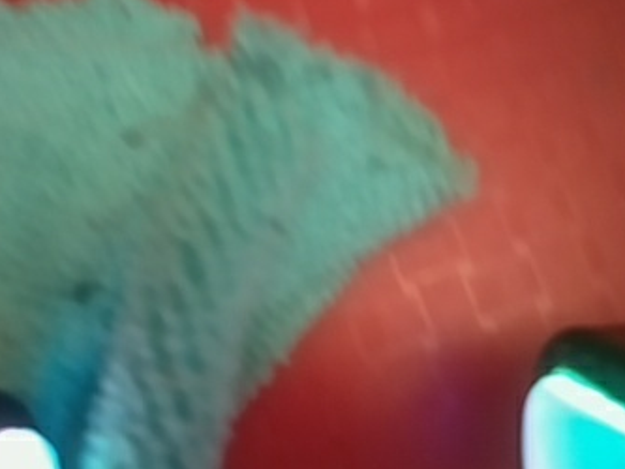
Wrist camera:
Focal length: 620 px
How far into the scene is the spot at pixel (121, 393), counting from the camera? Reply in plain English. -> In this image, the depth of the spot at pixel (121, 393) is roughly 3.4 inches.
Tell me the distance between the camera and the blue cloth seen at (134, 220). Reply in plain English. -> From the viewpoint of this photo, the blue cloth seen at (134, 220) is 3.5 inches away.
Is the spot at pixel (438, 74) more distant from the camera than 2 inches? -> Yep
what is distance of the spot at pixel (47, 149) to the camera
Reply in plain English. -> Relative to the camera, the spot at pixel (47, 149) sits at a depth of 3.6 inches.
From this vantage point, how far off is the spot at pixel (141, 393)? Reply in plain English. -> The estimated depth of the spot at pixel (141, 393) from the camera is 3.4 inches.
